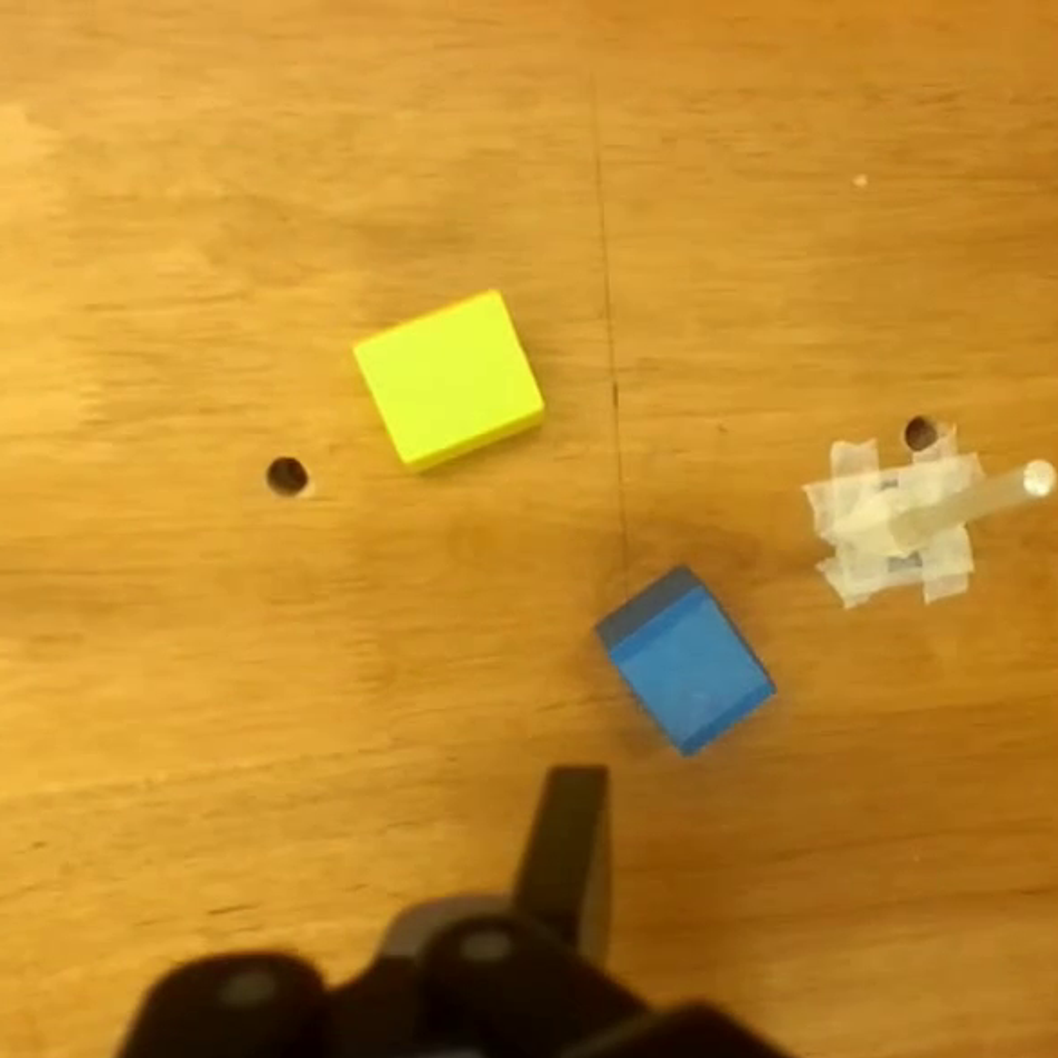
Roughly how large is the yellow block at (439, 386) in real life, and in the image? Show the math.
Actual span: about 3.4 cm
Endpoints: (379, 410), (522, 354)
Apparent span = sqrt((522 - 379)^2 + (410 - 354)^2) = 154 px
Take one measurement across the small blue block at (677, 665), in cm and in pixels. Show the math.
Actual span: about 2.9 cm
Endpoints: (635, 696), (732, 626)
Apparent span = sqrt((732 - 635)^2 + (696 - 626)^2) = 120 px
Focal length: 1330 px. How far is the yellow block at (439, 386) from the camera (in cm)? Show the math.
Depth = focal length * actual span / apparent span = 1330 * 3.4 / 154 = 29.4 cm
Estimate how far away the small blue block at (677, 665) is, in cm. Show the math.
Depth = focal length * actual span / apparent span = 1330 * 2.9 / 120 = 32.1 cm
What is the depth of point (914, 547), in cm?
35.0
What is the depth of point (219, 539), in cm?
31.8
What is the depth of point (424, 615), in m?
0.332
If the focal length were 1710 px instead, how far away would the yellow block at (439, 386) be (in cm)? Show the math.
Depth = focal length * actual span / apparent span = 1710 * 3.4 / 154 = 37.8 cm
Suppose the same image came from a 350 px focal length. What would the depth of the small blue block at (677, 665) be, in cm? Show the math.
Depth = focal length * actual span / apparent span = 350 * 2.9 / 120 = 8.5 cm
